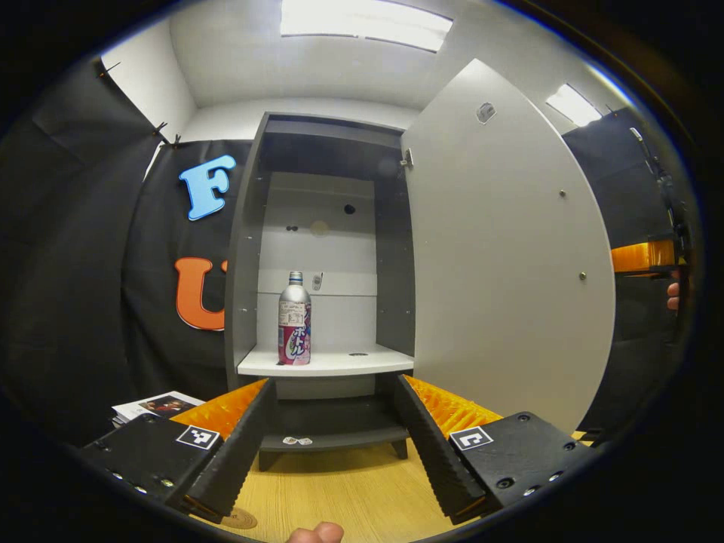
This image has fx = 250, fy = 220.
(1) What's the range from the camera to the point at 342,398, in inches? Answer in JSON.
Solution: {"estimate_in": 24.3}
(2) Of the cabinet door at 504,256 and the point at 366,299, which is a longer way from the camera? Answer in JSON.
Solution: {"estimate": "point at 366,299"}
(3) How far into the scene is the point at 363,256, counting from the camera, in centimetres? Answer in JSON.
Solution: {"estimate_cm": 73.2}
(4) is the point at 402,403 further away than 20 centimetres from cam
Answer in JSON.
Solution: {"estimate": false}
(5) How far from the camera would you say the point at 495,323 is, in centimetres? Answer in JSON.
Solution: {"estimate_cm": 27.8}
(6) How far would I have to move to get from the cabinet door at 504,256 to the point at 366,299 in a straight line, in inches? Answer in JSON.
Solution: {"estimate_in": 19.3}
